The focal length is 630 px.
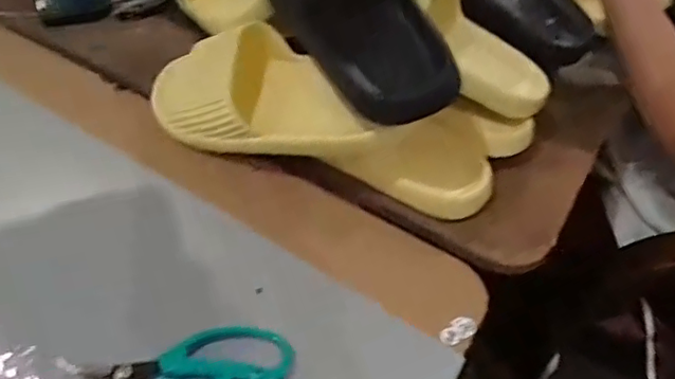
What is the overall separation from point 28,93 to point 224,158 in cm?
21.2

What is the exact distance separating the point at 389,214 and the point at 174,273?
18.0 cm

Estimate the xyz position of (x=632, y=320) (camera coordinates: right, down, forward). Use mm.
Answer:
(351, 155, 745)

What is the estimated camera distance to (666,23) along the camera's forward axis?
0.64 m

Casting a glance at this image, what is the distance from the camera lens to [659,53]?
64.8 centimetres

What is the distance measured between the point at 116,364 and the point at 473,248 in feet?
0.91

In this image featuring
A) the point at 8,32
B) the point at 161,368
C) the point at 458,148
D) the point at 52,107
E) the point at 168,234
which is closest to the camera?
the point at 161,368

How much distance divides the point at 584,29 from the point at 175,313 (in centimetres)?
47.7

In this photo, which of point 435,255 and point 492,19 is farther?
point 492,19

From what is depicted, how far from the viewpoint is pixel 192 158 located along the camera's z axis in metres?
0.57

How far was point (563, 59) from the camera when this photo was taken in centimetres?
61.7

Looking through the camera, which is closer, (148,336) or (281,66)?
(148,336)

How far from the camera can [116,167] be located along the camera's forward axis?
0.53 meters

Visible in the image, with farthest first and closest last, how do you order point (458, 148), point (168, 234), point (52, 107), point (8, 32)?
point (8, 32)
point (52, 107)
point (458, 148)
point (168, 234)

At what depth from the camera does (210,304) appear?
44.8 cm

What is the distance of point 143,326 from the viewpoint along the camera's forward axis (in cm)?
43.0

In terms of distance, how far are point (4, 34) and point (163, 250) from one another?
0.35 metres

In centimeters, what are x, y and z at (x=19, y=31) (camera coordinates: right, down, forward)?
(-34.1, -16.9, 67.1)

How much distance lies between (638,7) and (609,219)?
0.885 ft

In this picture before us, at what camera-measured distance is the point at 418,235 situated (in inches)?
20.44

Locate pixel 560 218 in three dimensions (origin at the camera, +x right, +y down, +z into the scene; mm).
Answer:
(194, 25, 545)

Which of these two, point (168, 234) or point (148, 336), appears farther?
point (168, 234)

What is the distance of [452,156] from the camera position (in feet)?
1.76
